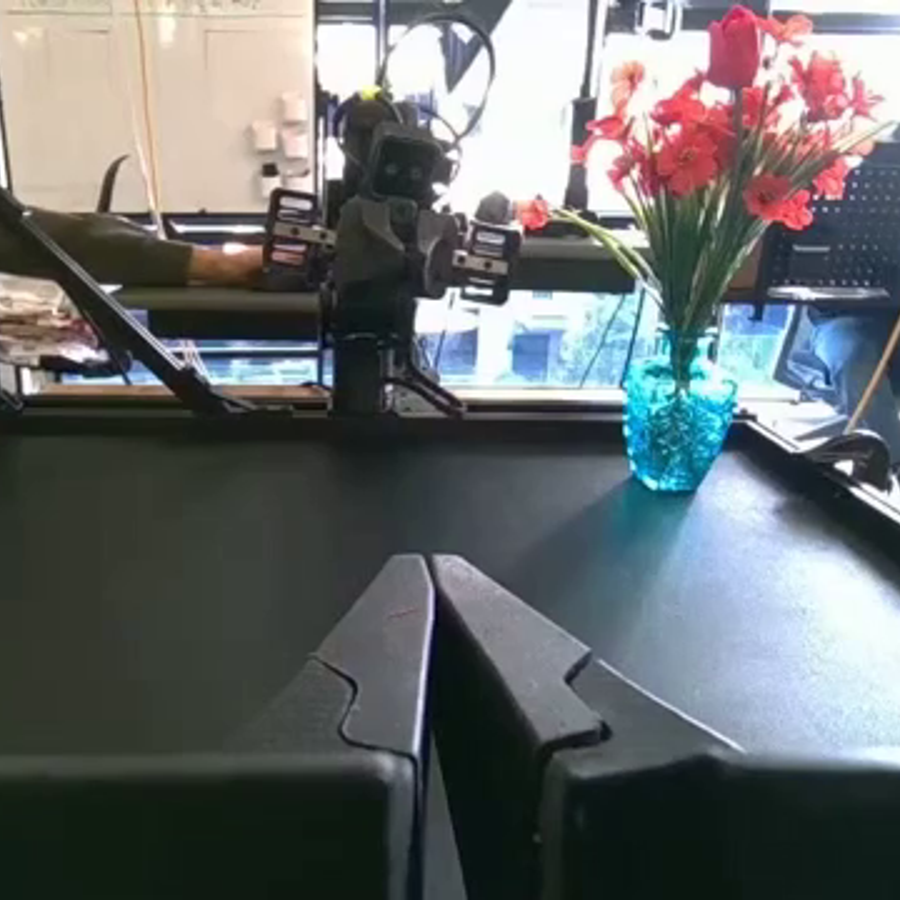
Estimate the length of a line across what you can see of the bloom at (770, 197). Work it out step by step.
True size ≈ 4.5 cm
Edges: (745, 190), (808, 209)
Apparent size = sqrt((808 - 745)^2 + (209 - 190)^2) = 66 px
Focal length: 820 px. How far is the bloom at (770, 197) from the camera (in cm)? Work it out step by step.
Distance from the camera = focal length * true size / apparent size = 820 * 4.5 / 66 = 55.9 cm
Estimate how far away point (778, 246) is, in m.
2.249
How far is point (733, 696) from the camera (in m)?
0.396
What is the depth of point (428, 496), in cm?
63.4
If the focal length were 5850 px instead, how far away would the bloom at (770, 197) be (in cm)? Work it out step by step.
Distance from the camera = focal length * true size / apparent size = 5850 * 4.5 / 66 = 398.9 cm
